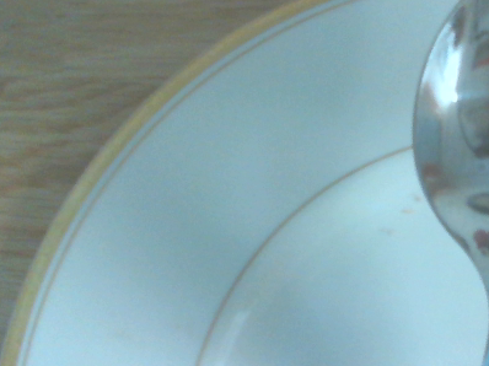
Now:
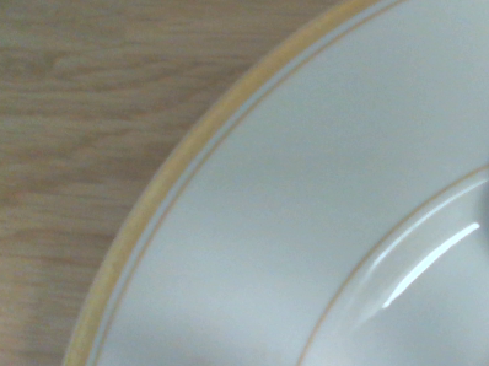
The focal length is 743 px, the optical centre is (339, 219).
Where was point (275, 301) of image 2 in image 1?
[182, 281]
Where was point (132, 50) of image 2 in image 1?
[69, 75]
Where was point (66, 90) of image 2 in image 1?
[15, 109]
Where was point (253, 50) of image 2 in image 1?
[172, 72]
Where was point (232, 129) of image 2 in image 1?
[142, 139]
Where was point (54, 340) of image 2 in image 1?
[8, 320]
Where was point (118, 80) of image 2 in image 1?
[58, 100]
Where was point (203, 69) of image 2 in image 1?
[129, 89]
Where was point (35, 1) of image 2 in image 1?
out of view
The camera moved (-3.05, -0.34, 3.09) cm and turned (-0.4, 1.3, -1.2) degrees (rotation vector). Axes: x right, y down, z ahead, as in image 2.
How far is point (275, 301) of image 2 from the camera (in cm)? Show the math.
Match in image 1: (182, 281)
Lens distortion: small
Without the rotation = (182, 281) rotated by (0.4, -1.3, 1.2) degrees = (163, 273)
Parallax in x = 163 - 275 = -112 px
Pixels from centre = 163 - 339 = -176 px
Depth = (focal length · move right - pixels from centre · move ahead) / parallax = (743 · (-3.05) - (-176) · 3.09) / (-112) = (-2266.15 - (-543.84)) / (-112) = -1722.31 / (-112) = 15.4 cm
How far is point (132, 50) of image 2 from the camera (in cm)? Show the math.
Match in image 1: (69, 75)
Lens distortion: small
Without the rotation = (69, 75) rotated by (0.4, -1.3, 1.2) degrees = (53, 62)
Parallax in x = 53 - 132 = -79 px
Pixels from centre = 53 - 339 = -286 px
Depth = (focal length · move right - pixels from centre · move ahead) / parallax = (743 · (-3.05) - (-286) · 3.09) / (-79) = (-2266.15 - (-883.74)) / (-79) = -1382.41 / (-79) = 17.5 cm
